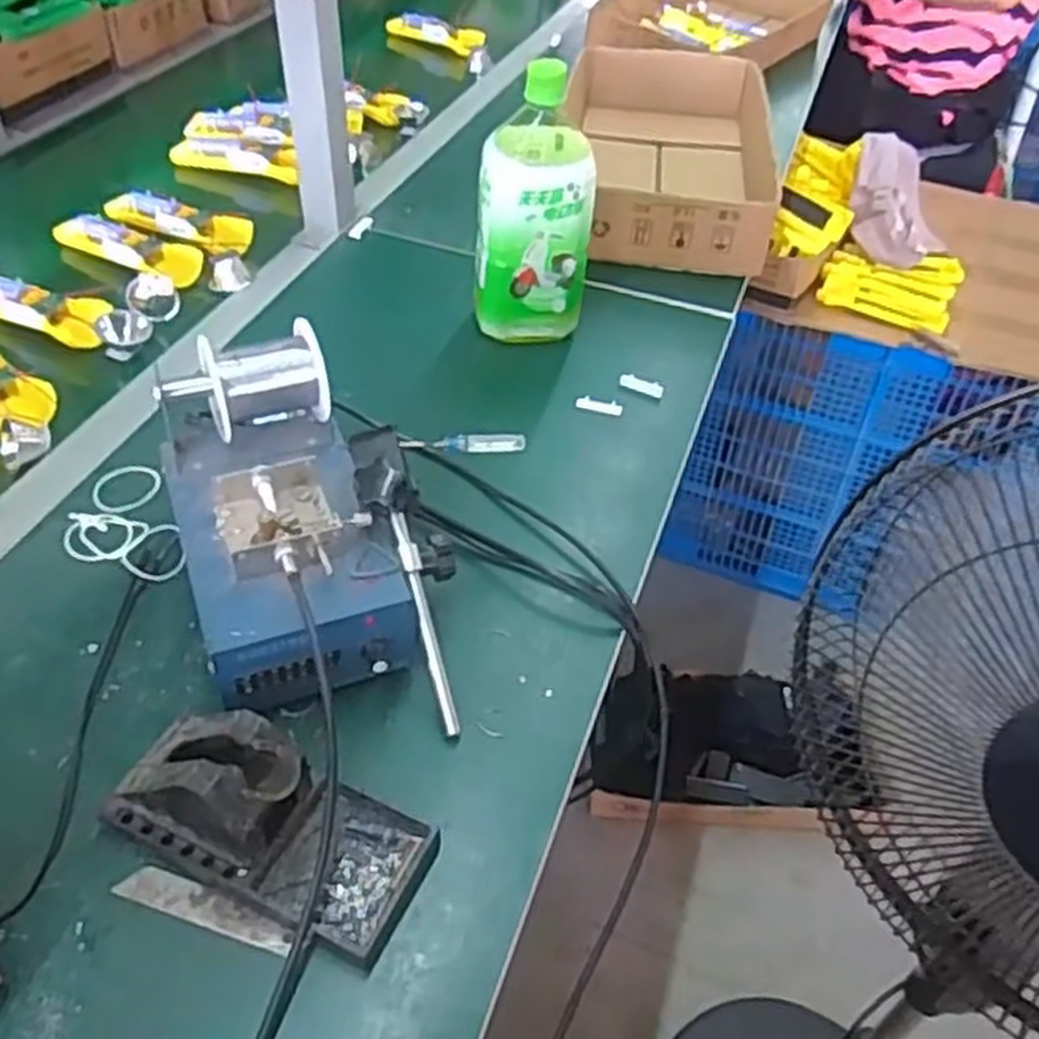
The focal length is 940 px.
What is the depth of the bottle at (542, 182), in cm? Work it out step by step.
Opposite edges: (542, 56), (530, 342)
Physical size ≈ 23.3 cm
Size in the image = √((542 − 530)² + (342 − 56)²) = 286 px
Depth = focal length × physical size ÷ size in the image = 940 × 23.3 ÷ 286 = 76.6 cm
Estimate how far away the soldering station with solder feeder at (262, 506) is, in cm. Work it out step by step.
Opposite edges: (197, 339), (312, 697)
Physical size ≈ 22.9 cm
Size in the image = √((312 − 197)² + (697 − 339)²) = 376 px
Depth = focal length × physical size ÷ size in the image = 940 × 22.9 ÷ 376 = 57.2 cm
